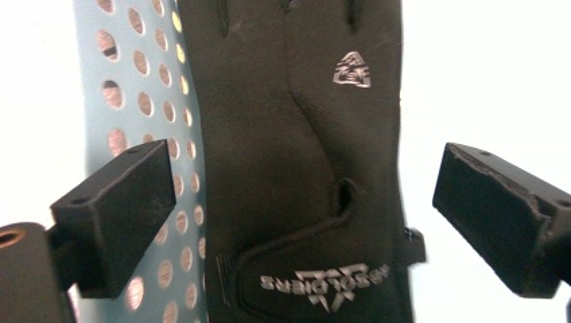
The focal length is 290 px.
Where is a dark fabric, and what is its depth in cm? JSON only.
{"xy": [306, 265], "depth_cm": 10.9}
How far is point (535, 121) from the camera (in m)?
0.133
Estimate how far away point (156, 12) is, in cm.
11.2
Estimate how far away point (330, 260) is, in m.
0.109
